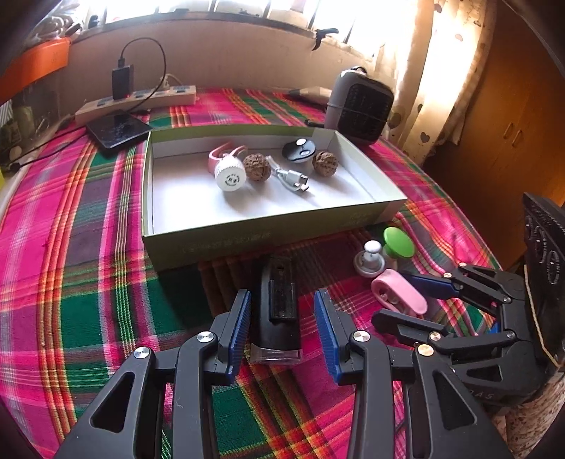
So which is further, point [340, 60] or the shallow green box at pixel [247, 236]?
Point [340, 60]
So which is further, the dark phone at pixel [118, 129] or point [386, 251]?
The dark phone at pixel [118, 129]
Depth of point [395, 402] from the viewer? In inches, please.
4.1 inches
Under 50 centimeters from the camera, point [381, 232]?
Yes
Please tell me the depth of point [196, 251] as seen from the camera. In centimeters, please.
12.6 centimeters
